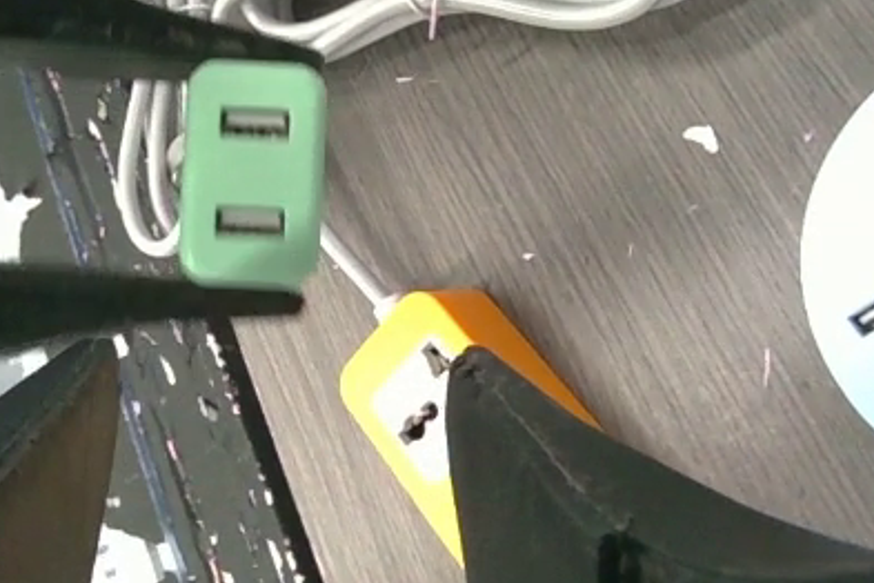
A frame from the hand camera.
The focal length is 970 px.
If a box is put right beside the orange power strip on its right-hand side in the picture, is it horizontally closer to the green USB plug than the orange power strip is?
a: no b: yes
a
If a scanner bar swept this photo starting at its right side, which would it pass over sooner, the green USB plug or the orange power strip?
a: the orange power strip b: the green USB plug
a
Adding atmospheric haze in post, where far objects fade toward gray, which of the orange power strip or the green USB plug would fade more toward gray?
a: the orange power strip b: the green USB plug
a
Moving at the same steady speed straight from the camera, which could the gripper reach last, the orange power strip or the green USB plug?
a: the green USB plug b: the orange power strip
b
